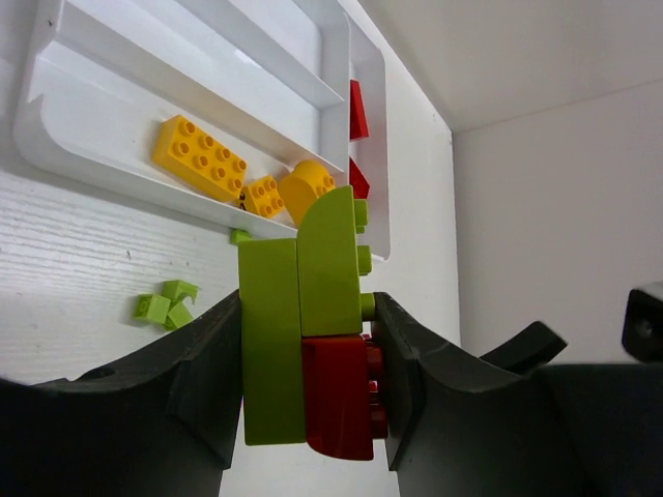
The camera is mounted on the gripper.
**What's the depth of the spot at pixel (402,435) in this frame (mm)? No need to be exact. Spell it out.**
Eighty-nine millimetres.

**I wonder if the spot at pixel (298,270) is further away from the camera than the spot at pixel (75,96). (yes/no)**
No.

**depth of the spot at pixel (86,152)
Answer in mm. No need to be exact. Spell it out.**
Two hundred thirty-three millimetres.

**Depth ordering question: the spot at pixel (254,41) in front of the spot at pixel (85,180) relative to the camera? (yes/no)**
No.

